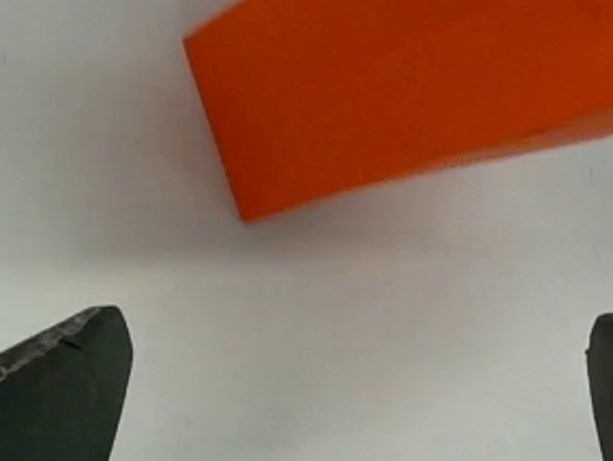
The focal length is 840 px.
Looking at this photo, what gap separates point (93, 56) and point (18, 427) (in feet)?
1.202

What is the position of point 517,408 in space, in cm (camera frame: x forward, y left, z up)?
(59.7, -15.3, -12.9)

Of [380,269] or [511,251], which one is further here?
[511,251]

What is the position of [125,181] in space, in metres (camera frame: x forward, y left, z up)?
(0.450, 0.093, 0.026)

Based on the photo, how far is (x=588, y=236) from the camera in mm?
685

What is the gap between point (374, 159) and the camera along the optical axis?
389 millimetres

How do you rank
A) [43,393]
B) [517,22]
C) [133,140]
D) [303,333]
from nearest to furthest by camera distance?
1. [43,393]
2. [517,22]
3. [133,140]
4. [303,333]

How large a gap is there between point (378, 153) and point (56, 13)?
18.6 centimetres

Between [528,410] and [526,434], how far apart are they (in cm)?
1.7

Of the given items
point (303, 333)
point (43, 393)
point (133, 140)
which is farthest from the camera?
point (303, 333)

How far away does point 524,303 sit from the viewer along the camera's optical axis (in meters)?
0.621

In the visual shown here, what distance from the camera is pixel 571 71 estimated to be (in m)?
0.300

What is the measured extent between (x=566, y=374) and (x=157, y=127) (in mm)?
369

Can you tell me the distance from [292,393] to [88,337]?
35.9 centimetres

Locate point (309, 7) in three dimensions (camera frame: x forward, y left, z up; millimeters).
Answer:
(400, -2, 105)

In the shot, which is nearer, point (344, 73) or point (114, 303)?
point (344, 73)

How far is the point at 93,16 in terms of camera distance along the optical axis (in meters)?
0.455

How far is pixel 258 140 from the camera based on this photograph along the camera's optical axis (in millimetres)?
451

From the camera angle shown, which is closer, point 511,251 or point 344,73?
point 344,73

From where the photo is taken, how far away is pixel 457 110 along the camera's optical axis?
34.4cm

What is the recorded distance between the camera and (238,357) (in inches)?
18.53

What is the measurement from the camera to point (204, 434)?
450mm
